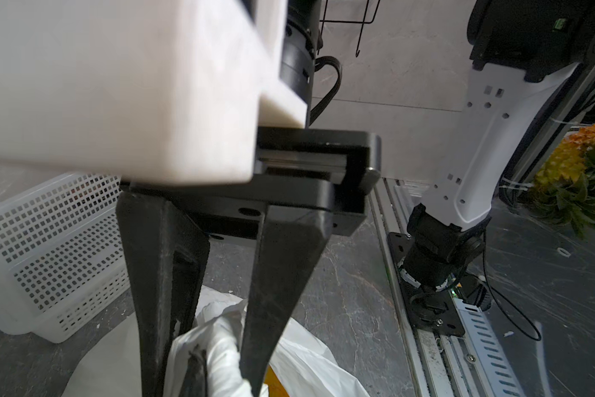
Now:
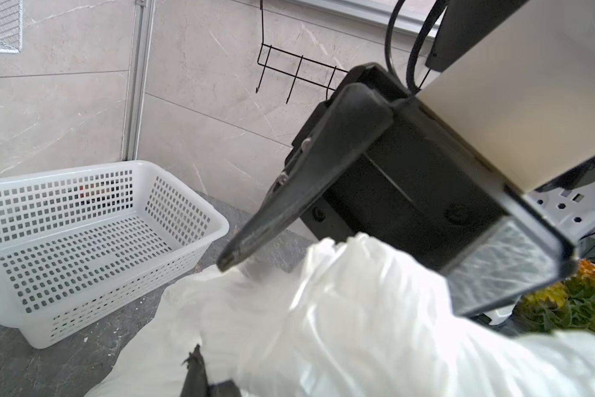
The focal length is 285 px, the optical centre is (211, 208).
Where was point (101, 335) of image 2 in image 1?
[111, 319]
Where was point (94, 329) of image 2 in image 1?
[104, 316]
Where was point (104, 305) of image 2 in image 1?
[110, 294]
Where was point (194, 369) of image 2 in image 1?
on the gripper
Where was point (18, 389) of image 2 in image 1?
[48, 379]
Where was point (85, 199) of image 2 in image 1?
[75, 203]
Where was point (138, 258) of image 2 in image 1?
hidden
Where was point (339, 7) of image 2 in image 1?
out of view
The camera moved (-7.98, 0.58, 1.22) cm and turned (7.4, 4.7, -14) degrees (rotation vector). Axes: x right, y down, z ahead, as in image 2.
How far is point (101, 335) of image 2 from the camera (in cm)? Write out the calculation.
Same point in image 1: (111, 319)
Lens distortion: small, but non-square pixels can throw off triangulation
Depth ≈ 39.0 cm
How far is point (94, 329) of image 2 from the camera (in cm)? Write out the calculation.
Same point in image 1: (104, 316)
Lens distortion: small, but non-square pixels can throw off triangulation
Depth ≈ 39.3 cm
